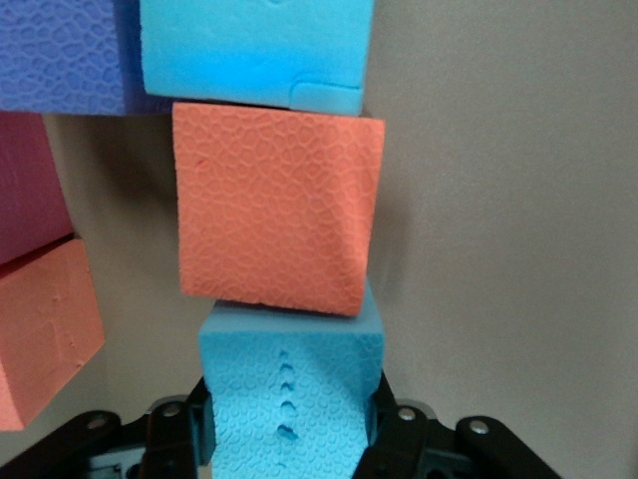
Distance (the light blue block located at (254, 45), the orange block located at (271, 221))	1.8 inches
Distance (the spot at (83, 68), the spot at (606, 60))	7.0 inches
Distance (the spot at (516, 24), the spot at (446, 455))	5.9 inches
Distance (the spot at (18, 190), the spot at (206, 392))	4.5 inches
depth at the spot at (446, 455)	4.1 inches
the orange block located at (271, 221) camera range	4.4 inches
